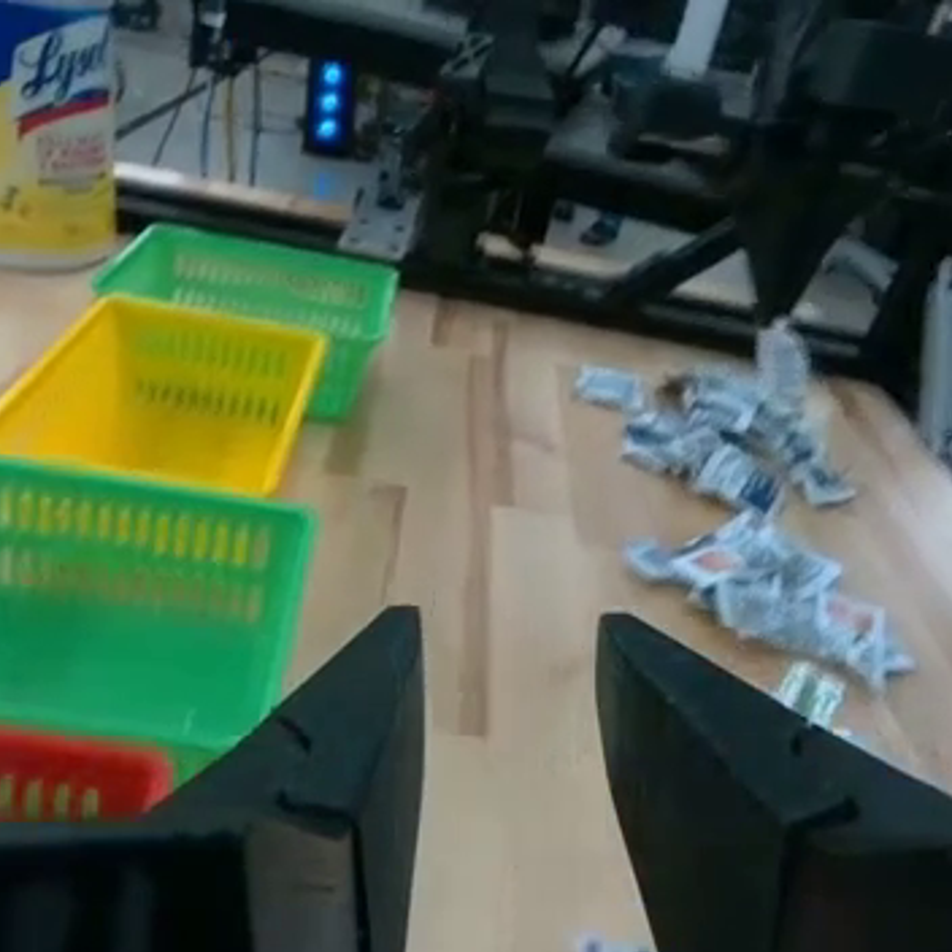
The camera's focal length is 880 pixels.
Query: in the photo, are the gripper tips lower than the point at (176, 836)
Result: no
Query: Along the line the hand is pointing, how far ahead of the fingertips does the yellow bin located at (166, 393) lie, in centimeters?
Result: 34.8
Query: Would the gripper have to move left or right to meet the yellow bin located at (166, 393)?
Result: left
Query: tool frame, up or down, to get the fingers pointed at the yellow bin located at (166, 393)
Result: down
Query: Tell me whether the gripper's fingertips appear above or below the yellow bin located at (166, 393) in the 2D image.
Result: below
